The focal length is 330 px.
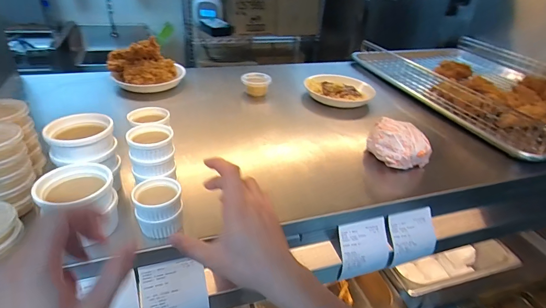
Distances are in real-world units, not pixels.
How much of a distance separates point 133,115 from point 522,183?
2.527ft

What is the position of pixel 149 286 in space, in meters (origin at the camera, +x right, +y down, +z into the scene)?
(-0.153, 0.164, 0.414)

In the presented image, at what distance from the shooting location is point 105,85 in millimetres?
781

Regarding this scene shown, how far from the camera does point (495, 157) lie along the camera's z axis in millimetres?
696

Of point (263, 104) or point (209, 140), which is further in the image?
point (263, 104)

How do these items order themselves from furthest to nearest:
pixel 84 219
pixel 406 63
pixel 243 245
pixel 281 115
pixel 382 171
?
pixel 406 63
pixel 281 115
pixel 382 171
pixel 243 245
pixel 84 219

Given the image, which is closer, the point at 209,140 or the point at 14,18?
the point at 209,140

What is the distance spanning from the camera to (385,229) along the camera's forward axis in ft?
1.680

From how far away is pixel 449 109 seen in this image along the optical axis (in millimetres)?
785

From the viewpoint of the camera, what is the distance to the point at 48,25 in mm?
1890

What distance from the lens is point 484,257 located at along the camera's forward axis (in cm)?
86.1

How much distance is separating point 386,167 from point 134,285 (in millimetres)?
429

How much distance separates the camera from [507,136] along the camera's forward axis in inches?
26.67

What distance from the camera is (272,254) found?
13.07 inches

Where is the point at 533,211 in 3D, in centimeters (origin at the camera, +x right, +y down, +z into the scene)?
(64.5, 14.3, 82.6)

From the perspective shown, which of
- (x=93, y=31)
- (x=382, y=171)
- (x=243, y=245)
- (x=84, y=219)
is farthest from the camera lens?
(x=93, y=31)

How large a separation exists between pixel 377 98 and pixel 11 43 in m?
1.917

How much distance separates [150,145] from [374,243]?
0.351m

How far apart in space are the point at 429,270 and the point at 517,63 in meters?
0.691

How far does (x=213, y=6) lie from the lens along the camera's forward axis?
2.187 m

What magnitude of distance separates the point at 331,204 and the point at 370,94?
39.1 cm

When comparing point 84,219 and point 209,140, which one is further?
point 209,140

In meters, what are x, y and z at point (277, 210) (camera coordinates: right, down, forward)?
(0.007, 0.083, 0.489)
